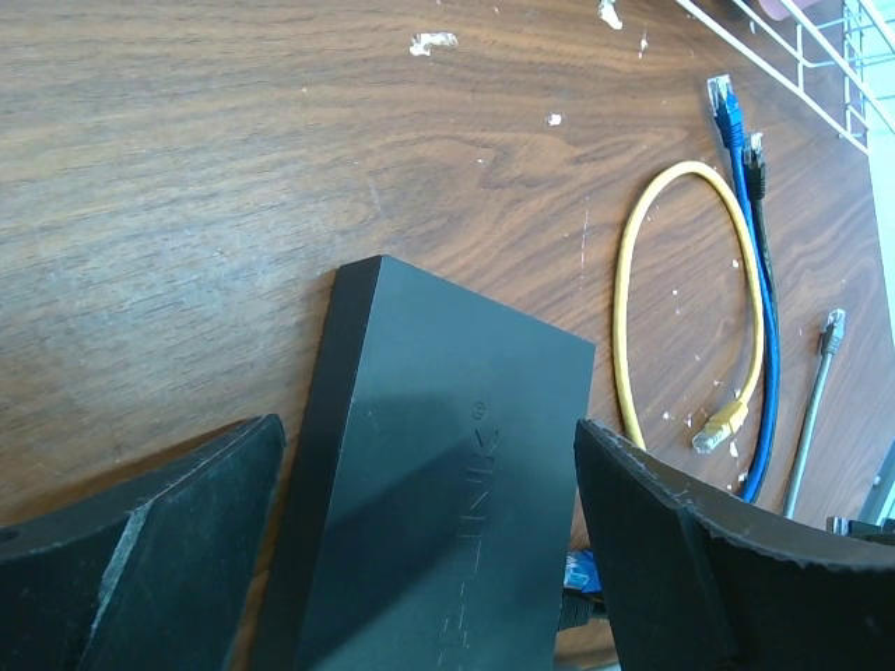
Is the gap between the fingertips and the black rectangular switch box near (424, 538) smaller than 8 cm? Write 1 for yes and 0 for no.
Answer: 1
